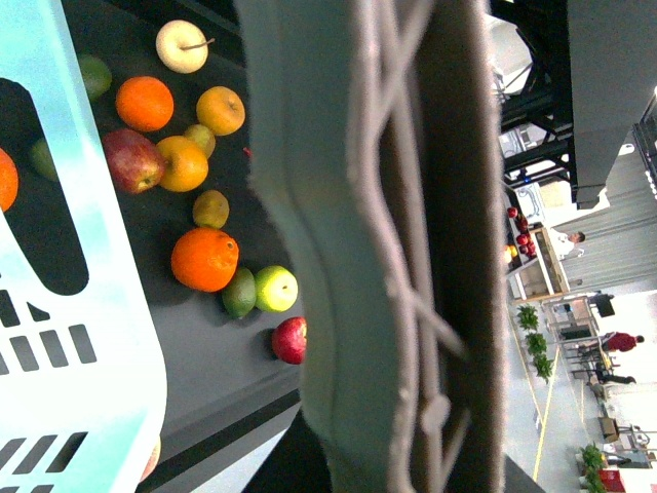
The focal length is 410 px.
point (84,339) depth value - 21 cm.
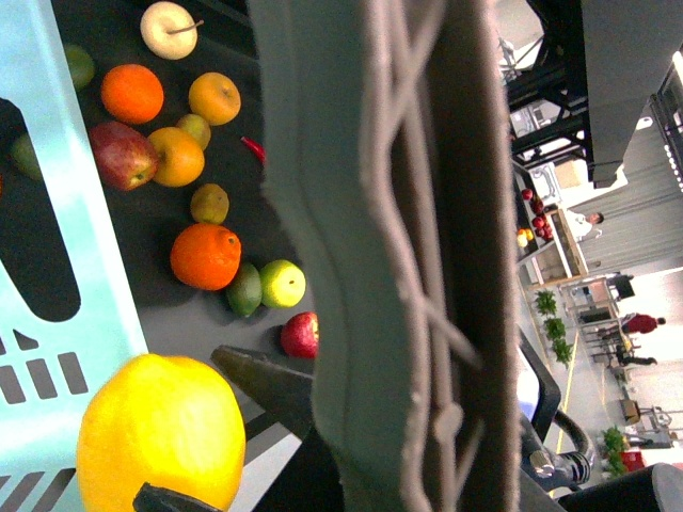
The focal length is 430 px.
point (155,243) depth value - 55 cm.
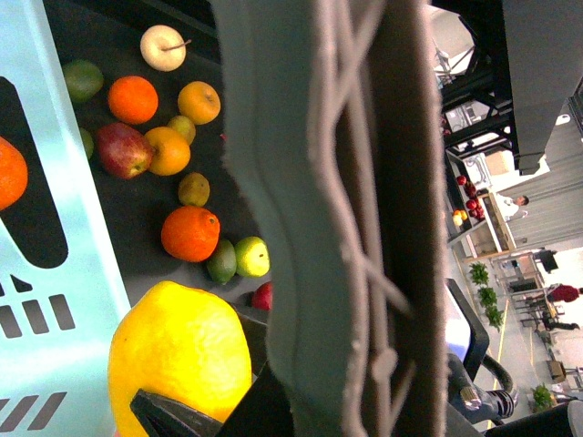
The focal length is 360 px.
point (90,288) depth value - 21 cm.
